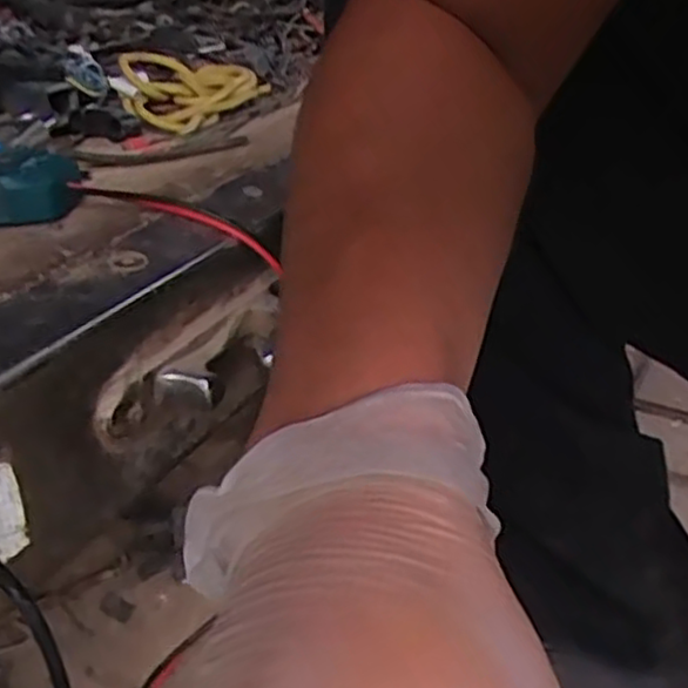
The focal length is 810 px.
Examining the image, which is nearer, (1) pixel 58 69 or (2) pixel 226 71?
(1) pixel 58 69

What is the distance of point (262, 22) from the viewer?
0.762 meters

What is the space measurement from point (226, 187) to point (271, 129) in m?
0.119

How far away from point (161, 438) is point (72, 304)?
0.088 metres

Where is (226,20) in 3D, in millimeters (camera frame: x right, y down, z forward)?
(-112, -306, 761)

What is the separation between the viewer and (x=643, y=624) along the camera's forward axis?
0.458 meters

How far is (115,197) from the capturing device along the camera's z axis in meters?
0.418

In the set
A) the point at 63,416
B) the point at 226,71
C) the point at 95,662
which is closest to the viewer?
the point at 63,416

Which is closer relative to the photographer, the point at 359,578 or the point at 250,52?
the point at 359,578

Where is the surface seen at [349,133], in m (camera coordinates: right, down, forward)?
(0.002, -0.064, 0.245)

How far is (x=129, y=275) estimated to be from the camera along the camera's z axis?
36.7cm

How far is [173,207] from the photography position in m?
0.413

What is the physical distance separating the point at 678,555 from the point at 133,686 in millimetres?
351

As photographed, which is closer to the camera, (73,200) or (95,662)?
(73,200)

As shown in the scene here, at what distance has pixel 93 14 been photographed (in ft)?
2.401

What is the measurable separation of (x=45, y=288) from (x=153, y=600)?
1.050 feet

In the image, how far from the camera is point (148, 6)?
75.4 centimetres

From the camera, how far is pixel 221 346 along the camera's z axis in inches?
15.74

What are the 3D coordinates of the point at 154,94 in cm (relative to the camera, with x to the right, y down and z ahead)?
(-13.7, -18.1, 58.3)

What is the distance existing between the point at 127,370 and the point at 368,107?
172mm

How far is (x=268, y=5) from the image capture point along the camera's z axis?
0.789 m

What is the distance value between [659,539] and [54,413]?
0.340 meters

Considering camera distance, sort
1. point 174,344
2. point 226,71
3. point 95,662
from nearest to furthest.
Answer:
point 174,344
point 95,662
point 226,71
